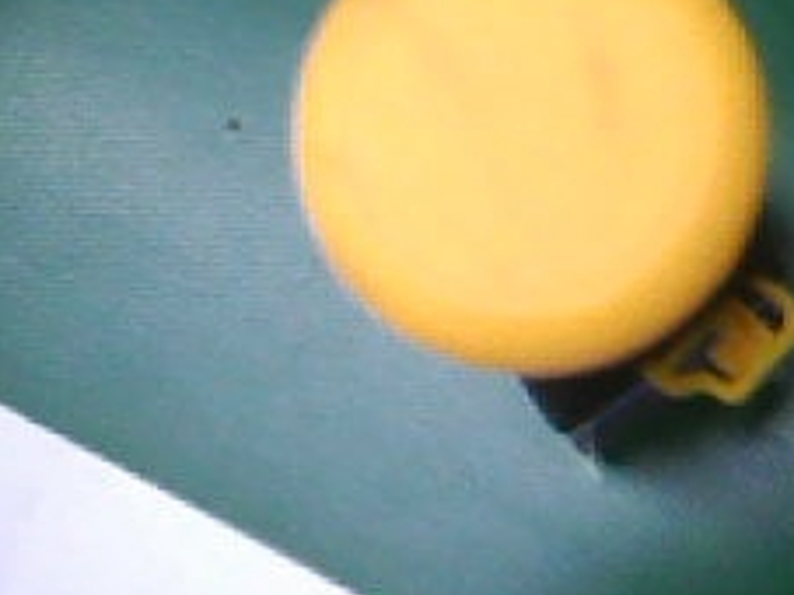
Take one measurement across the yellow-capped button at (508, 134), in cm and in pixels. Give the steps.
Physical size ≈ 3.6 cm
Opposite edges: (300, 120), (764, 153)
Size in pixels = √((764 - 300)² + (153 - 120)²) = 465 px
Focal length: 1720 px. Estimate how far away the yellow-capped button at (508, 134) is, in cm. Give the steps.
Depth = focal length × physical size / size in pixels = 1720 × 3.6 / 465 = 13.3 cm
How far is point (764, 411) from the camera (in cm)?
20.1
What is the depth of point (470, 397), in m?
0.205
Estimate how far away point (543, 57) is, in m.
0.132
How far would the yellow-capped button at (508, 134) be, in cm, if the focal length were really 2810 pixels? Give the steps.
Depth = focal length × physical size / size in pixels = 2810 × 3.6 / 465 = 21.8 cm
